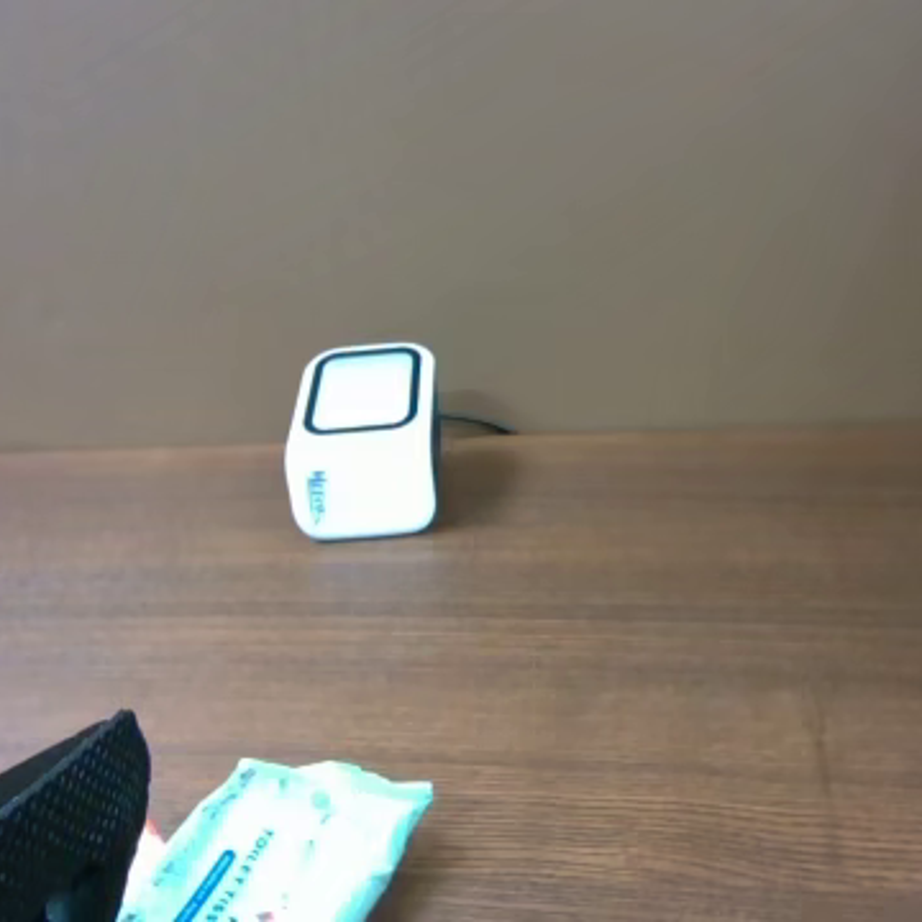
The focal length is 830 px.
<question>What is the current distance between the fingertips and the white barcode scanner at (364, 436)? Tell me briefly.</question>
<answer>The white barcode scanner at (364, 436) lies roughly 43.1 cm from the fingertips.</answer>
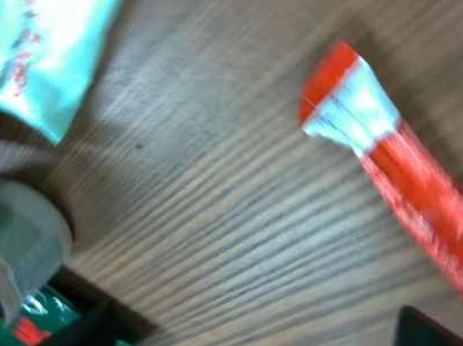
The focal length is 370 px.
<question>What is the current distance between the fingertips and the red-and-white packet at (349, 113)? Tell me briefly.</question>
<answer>The red-and-white packet at (349, 113) lies roughly 8.2 cm from the fingertips.</answer>
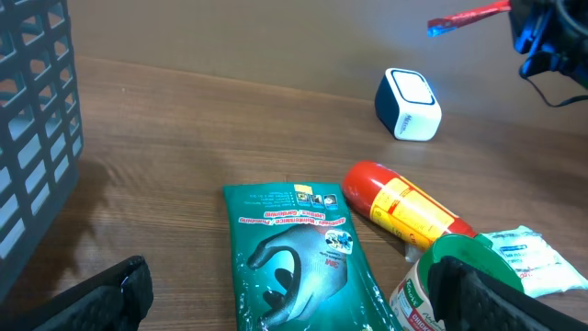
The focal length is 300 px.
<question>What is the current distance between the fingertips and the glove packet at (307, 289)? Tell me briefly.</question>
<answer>The glove packet at (307, 289) lies roughly 16.5 cm from the fingertips.</answer>
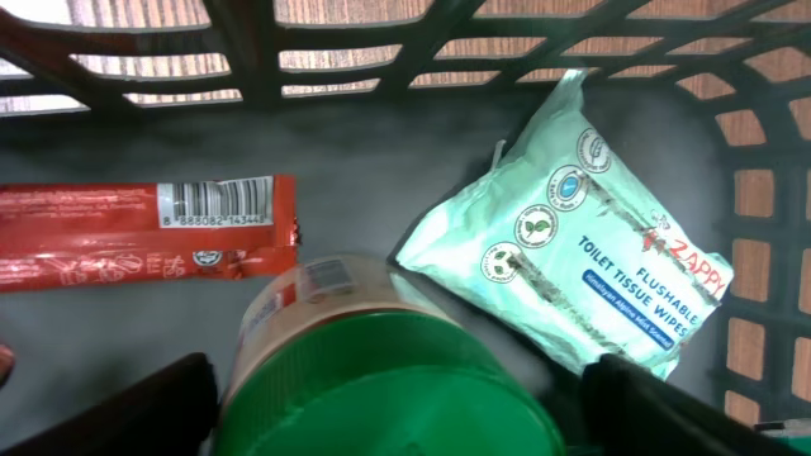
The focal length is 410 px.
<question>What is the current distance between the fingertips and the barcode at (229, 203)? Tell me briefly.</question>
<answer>The barcode at (229, 203) lies roughly 7.3 cm from the fingertips.</answer>
